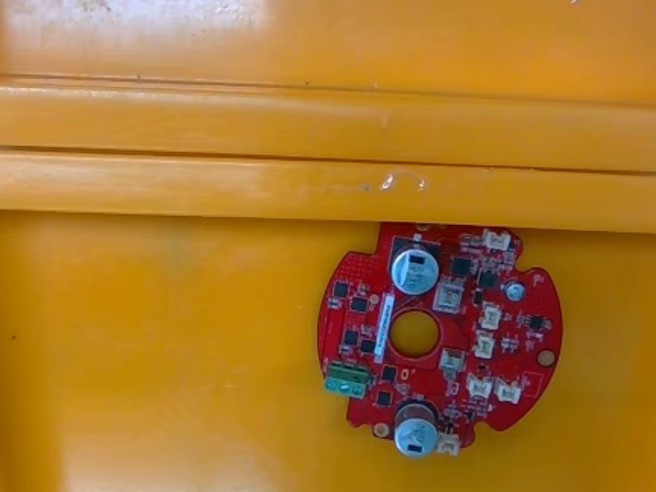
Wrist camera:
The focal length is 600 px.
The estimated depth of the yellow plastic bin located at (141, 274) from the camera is 227 mm.
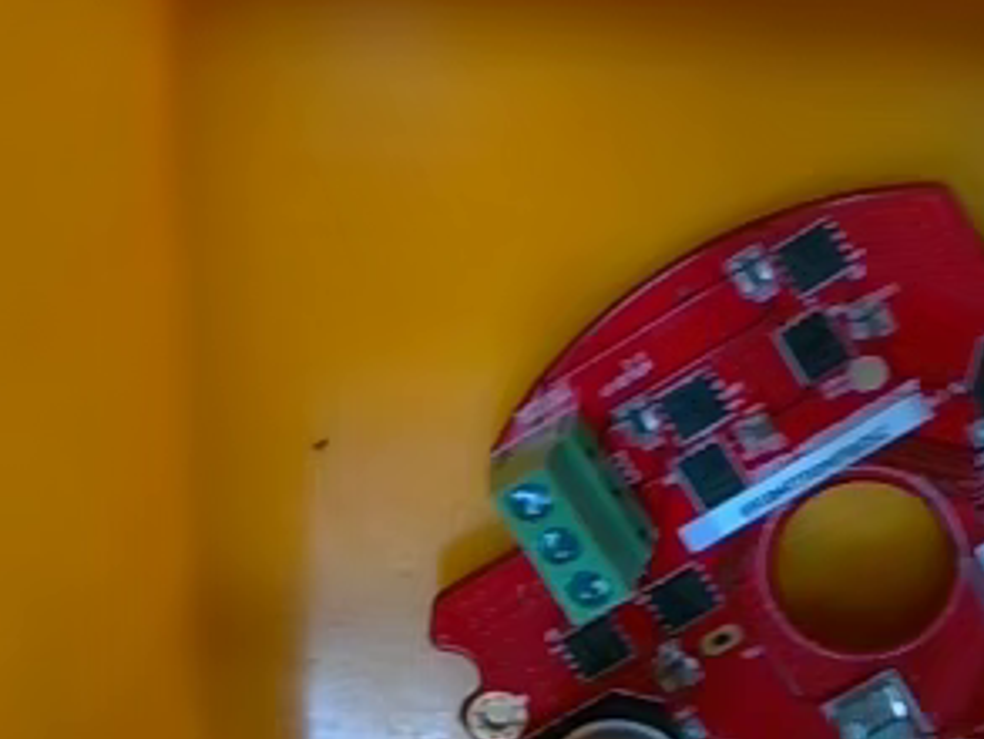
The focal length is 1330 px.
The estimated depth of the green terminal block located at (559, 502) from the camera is 121 mm.
